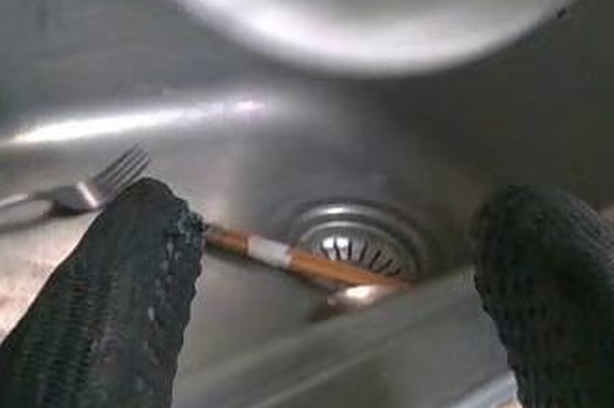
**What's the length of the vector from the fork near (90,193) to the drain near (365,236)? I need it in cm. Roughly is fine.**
Around 18 centimeters.

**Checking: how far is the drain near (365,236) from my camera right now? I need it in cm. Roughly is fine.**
Around 49 centimeters.

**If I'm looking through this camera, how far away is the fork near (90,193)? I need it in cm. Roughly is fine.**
Around 47 centimeters.

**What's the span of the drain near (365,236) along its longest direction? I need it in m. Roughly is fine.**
Around 0.09 meters.

